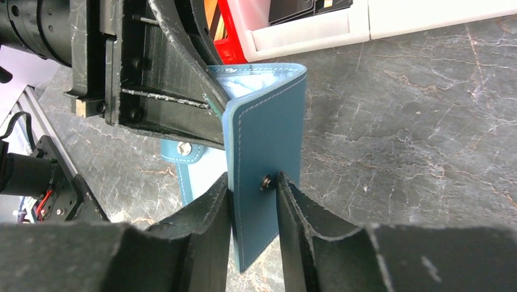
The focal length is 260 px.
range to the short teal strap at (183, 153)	6.8 in
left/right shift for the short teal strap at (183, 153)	1.8 in to the left
